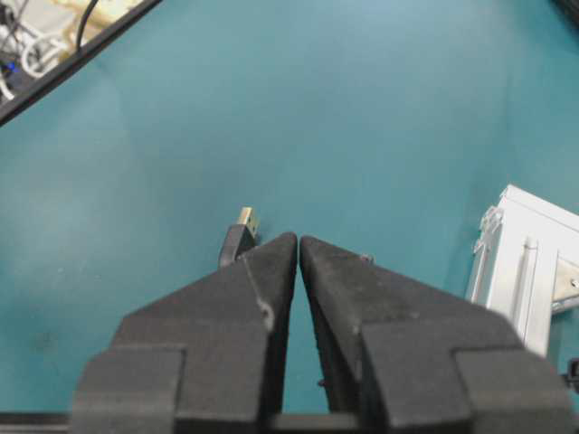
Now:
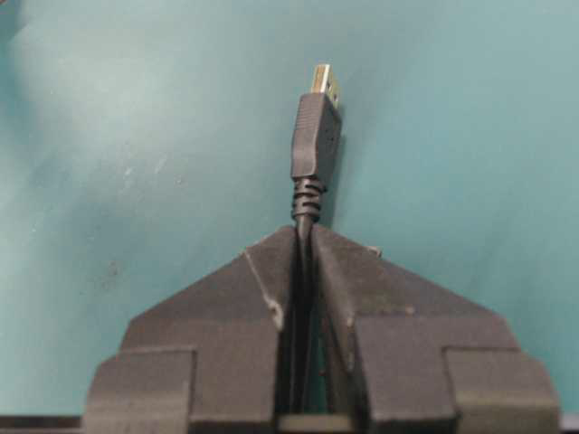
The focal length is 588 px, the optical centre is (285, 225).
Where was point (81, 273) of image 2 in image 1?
[86, 362]
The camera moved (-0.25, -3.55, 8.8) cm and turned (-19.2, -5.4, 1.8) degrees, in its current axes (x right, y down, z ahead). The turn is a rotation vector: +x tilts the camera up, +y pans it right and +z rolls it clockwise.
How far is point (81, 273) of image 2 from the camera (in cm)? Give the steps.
Match in image 1: (86, 362)
Lens distortion: small
With the camera's turn undone = (86, 362) rotated by (19.2, 5.4, -1.8) degrees = (151, 166)
Shift in y = 166 - 273 = -107 px
Pixels from centre = 166 - 225 = -59 px
Depth = (focal length * move down - pixels from centre * move ahead) / shift = (588 * (-3.55) - (-59) * 8.8) / (-107) = (-2087.4 - (-519.2)) / (-107) = -1568.2 / (-107) = 14.7 cm
